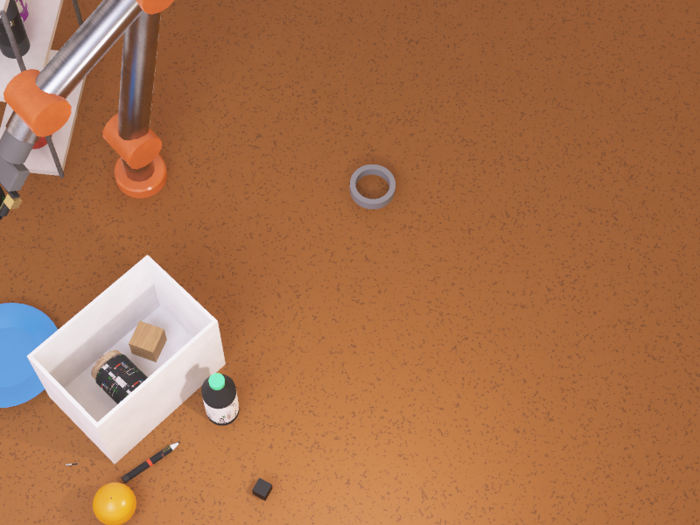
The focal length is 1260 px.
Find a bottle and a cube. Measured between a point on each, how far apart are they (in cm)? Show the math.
Bottle: at (220, 399), depth ≈ 241.5 cm
Cube: at (148, 341), depth ≈ 254.3 cm
Offset across the image ≈ 19.0 cm
Depth offset = 254.3 - 241.5 = 12.8 cm
Straight-line distance = √(offset across the image² + depth offset²) = √(19.0² + 12.8²) = 22.9 cm
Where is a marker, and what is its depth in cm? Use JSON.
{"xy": [149, 462], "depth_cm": 247.5}
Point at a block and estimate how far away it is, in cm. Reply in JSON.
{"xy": [262, 489], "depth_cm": 244.1}
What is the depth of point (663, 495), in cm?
248.1
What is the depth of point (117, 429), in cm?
237.2
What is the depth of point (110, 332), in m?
2.54
